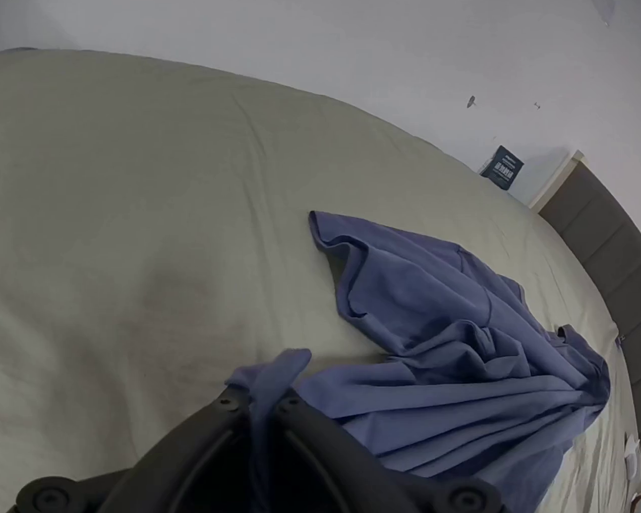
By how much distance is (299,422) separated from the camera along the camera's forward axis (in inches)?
3.02

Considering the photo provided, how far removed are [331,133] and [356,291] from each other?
34.1cm

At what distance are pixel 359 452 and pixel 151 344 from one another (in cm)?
12.9

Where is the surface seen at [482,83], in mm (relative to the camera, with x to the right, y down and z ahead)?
(535, -523, 715)

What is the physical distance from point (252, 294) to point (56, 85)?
0.475 metres

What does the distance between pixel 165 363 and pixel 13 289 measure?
0.379 feet

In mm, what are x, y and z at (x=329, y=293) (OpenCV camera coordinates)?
(7, 29, 224)

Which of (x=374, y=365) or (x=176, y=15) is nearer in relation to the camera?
(x=374, y=365)

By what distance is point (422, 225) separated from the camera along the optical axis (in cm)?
37.5

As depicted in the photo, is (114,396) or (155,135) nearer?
(114,396)

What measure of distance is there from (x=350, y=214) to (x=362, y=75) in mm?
586

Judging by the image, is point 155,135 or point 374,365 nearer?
point 374,365

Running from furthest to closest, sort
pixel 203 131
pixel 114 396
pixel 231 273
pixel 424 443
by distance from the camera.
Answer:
pixel 203 131
pixel 231 273
pixel 424 443
pixel 114 396

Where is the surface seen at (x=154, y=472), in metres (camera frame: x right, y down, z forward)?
(-0.036, 0.052, 0.046)

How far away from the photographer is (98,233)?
162mm

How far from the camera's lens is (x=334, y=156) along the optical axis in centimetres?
40.1

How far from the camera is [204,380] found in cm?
14.1

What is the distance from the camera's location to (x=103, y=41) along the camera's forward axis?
1.524ft

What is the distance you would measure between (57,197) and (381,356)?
0.946 feet

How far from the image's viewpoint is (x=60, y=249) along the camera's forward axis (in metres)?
0.139

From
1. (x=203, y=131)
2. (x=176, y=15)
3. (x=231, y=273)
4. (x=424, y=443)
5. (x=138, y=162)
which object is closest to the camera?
(x=424, y=443)

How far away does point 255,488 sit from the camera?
0.258 ft

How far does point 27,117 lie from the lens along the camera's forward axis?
19.5 centimetres
